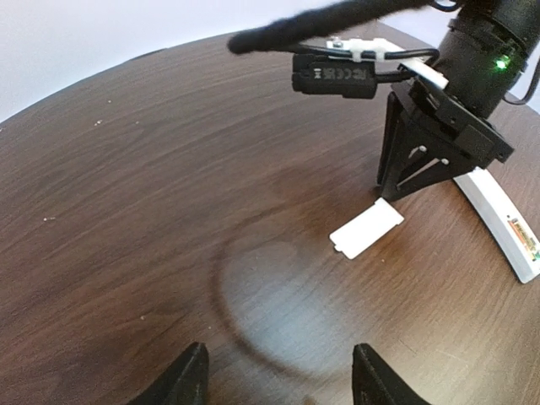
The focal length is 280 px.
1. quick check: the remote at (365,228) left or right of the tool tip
right
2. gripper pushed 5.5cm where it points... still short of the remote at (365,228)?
yes
